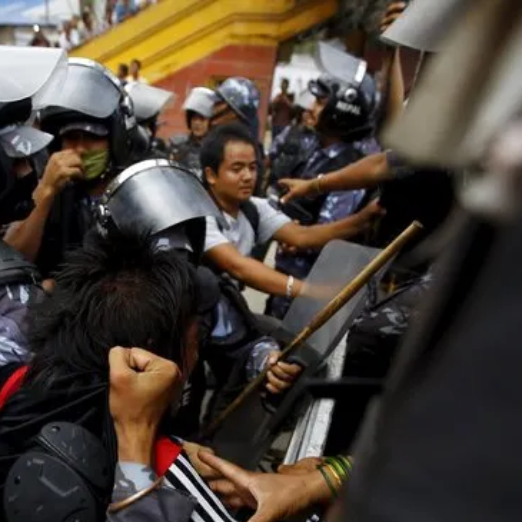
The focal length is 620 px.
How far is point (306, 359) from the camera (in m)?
1.353
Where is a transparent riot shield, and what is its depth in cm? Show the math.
Position in the image: (313, 355)
Edge pixels: (242, 464), (359, 246)
Size in the image = √((359 − 242)² + (464 − 246)²) = 247 px
Actual size ≈ 54.3 cm
Depth = focal length × actual size ÷ size in the image = 620 × 54.3 ÷ 247 = 136.3 cm
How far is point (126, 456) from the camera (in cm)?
79.5
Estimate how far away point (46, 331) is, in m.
0.939
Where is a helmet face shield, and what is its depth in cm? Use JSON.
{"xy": [6, 73], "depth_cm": 118.0}
